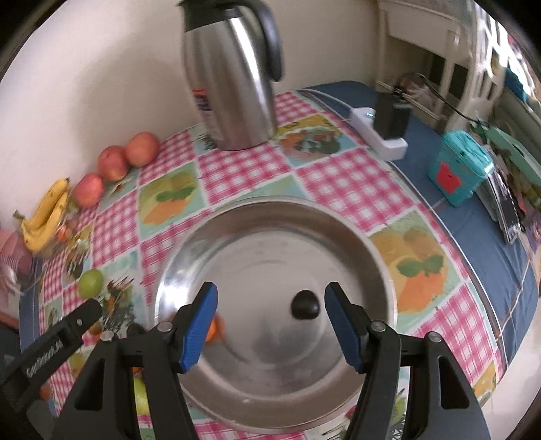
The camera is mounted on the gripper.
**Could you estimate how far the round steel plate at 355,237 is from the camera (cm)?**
Somewhere near 19.0 cm.

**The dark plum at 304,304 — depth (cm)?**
It's roughly 17.8 cm from the lens.

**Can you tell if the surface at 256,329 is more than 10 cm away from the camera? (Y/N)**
Y

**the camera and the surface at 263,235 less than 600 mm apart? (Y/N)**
Y

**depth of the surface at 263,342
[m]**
It's roughly 0.186 m from the lens.

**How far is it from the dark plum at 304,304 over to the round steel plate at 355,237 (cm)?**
Just about 8.1 cm.

